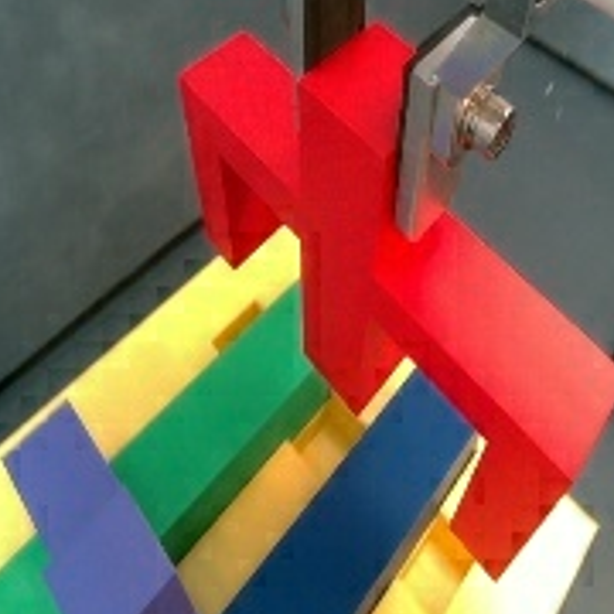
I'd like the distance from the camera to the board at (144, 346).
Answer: 11.9 inches
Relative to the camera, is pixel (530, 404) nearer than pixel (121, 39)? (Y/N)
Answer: Y
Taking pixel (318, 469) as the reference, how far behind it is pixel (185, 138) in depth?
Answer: 4.5 inches
